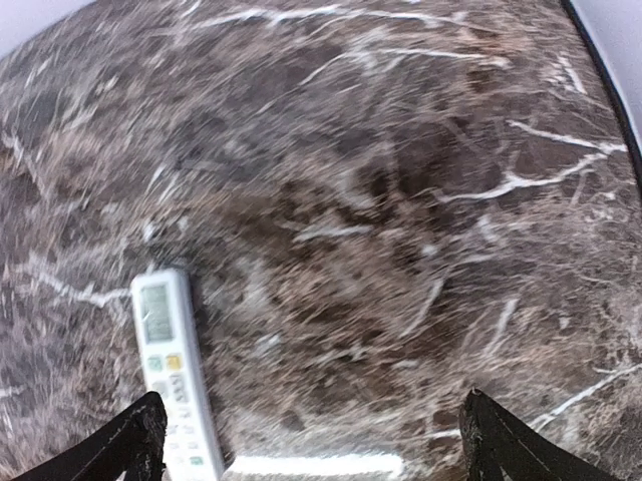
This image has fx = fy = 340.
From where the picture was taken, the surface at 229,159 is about 9 in away.
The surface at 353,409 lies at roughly 8 in from the camera.
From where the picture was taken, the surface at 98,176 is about 10 in away.
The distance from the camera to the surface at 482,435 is 3 in.
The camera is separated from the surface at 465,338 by 8 in.
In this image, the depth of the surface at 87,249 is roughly 10 in.
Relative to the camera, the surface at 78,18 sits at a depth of 12 in.
